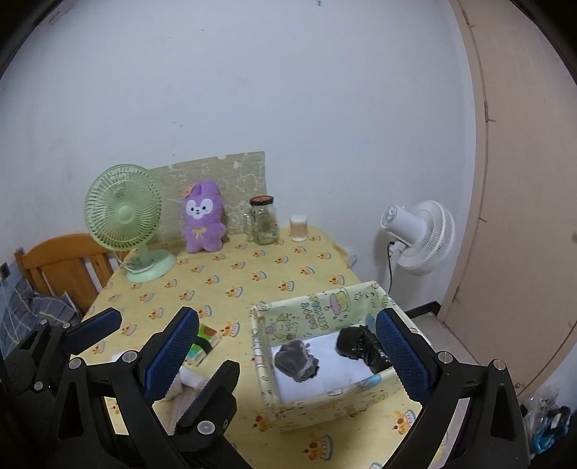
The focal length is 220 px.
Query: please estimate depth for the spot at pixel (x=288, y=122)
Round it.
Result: I'd say 64 centimetres.
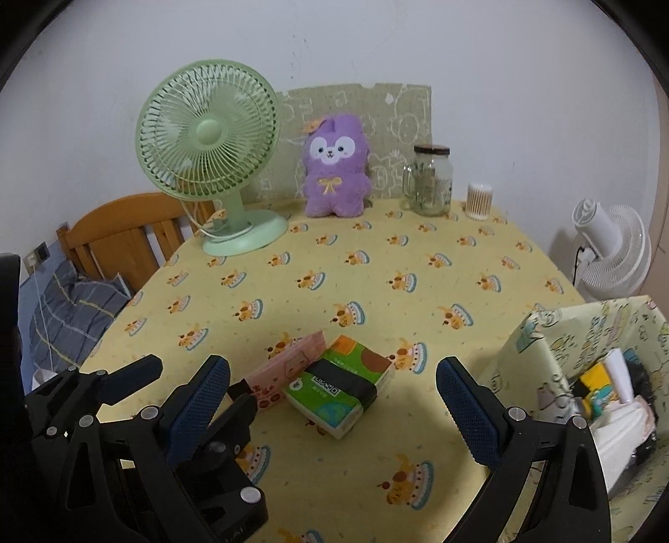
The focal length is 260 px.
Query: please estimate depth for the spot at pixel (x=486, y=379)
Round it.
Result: I'd say 15 centimetres.
